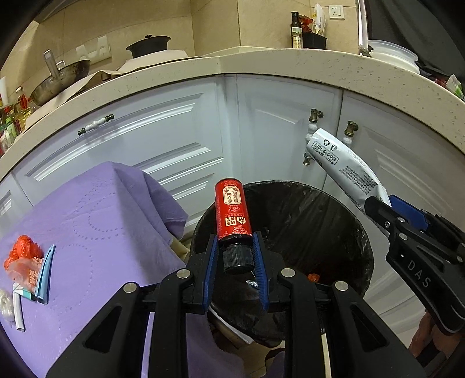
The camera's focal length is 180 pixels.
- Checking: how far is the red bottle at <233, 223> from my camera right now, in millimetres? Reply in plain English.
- The red bottle at <233, 223> appears at a camera distance of 113 mm.
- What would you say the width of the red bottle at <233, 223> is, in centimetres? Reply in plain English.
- To fit around the red bottle at <233, 223>, the fingers should spread 2.2 cm.
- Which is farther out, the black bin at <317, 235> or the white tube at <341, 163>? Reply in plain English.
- Comparing how far the black bin at <317, 235> and the white tube at <341, 163> are from the camera, the farther is the black bin.
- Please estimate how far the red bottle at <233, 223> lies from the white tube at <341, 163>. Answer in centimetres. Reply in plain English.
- From the red bottle at <233, 223> to the white tube at <341, 163> it is 11.1 cm.
